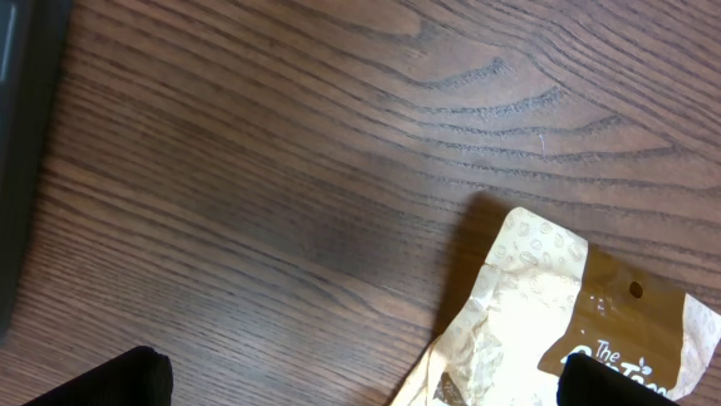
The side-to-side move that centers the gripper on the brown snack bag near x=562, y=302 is 9 centimetres to the right.
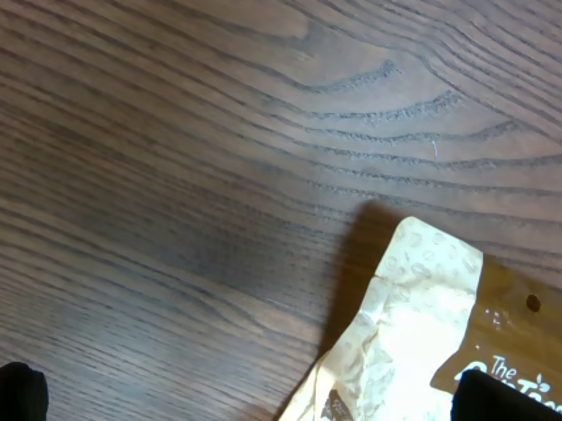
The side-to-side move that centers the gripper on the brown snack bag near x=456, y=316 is 9 centimetres to the right.
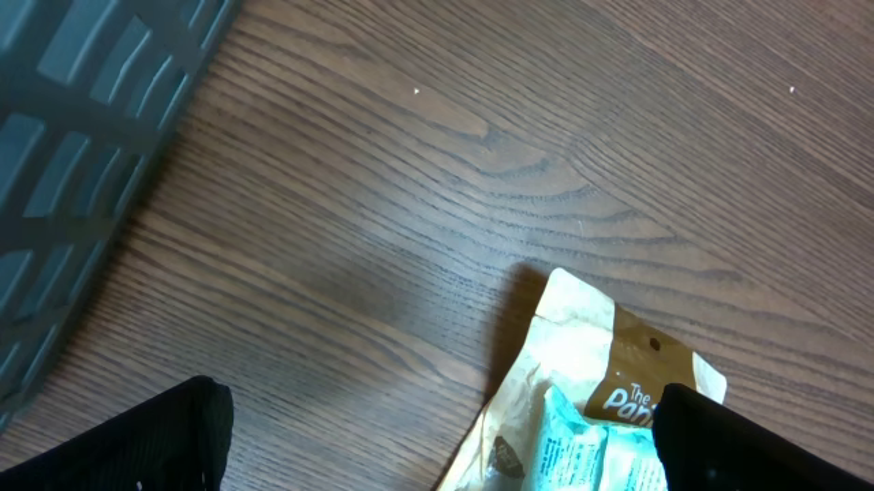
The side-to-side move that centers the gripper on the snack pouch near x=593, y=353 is 8 centimetres to the right.
